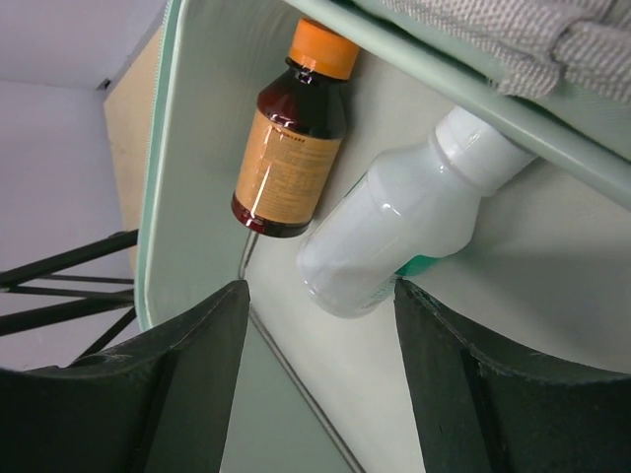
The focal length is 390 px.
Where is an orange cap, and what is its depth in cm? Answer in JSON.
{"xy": [318, 48], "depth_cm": 15.6}
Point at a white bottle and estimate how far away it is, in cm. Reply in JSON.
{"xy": [412, 206], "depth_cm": 12.6}
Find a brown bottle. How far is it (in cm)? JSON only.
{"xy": [299, 127], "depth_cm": 16.4}
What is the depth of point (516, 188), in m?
0.14
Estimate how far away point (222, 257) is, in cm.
26.6
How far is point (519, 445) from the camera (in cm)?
6.0
